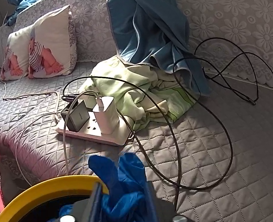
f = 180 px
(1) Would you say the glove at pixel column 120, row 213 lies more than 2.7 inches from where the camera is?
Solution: yes
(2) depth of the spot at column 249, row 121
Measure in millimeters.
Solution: about 388 millimeters
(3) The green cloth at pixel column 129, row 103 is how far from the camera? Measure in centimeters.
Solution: about 40.9 centimeters
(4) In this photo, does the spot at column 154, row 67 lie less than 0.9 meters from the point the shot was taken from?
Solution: yes
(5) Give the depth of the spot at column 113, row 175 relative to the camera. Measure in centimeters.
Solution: about 10.8 centimeters
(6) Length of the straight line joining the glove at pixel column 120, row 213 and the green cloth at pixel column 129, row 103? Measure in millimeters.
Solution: about 328 millimeters
